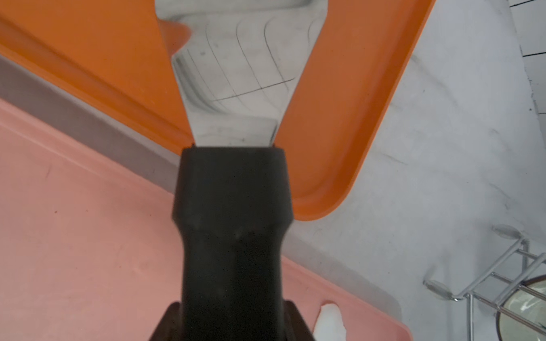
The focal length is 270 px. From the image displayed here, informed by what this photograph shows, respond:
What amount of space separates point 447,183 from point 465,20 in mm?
131

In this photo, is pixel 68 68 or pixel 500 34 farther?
pixel 500 34

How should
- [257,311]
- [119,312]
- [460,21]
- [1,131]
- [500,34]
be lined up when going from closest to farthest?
[257,311]
[1,131]
[119,312]
[460,21]
[500,34]

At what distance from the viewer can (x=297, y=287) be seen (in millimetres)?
185

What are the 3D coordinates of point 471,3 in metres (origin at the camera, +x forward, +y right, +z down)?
(0.257, 0.167, -0.134)

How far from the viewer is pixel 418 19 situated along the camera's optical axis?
196 mm

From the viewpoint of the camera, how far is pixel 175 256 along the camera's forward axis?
0.135m

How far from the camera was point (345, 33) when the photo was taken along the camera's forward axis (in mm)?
177

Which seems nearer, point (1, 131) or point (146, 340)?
point (1, 131)

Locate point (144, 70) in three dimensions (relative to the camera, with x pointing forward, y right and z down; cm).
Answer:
(11.4, -5.9, -4.2)

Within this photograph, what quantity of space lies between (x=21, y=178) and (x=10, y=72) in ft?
0.127

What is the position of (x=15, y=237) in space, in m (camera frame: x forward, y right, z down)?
(0.096, -0.105, 0.025)

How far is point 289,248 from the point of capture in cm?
17.8

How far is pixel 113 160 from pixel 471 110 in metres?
0.306

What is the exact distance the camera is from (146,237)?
0.126m

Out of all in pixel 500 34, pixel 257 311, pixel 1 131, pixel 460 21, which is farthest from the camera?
pixel 500 34

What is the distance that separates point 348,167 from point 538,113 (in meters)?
0.318

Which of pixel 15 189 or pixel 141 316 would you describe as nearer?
pixel 15 189

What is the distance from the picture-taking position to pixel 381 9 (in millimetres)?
192

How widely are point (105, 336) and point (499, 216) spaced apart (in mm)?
396

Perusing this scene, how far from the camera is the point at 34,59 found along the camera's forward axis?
91 millimetres

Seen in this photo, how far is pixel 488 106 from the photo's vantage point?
0.972 ft

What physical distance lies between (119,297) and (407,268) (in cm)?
23.1
